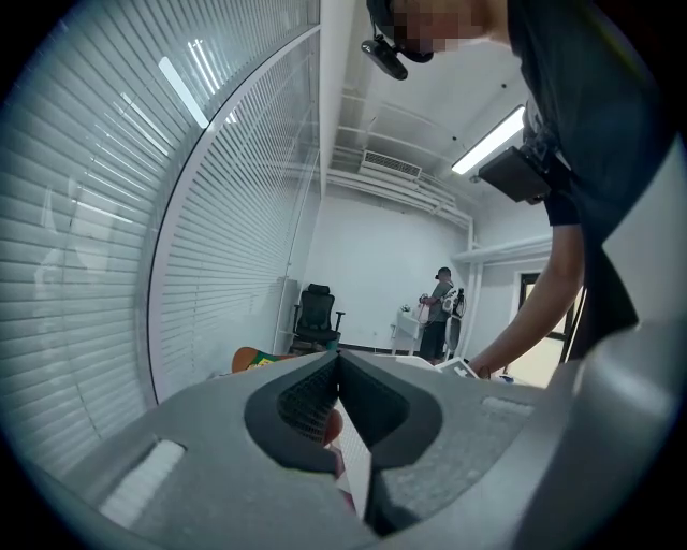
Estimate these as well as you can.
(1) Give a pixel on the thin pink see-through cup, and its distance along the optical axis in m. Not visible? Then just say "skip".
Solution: skip
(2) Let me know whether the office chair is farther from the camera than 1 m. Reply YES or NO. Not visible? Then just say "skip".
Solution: YES.
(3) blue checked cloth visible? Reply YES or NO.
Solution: NO.
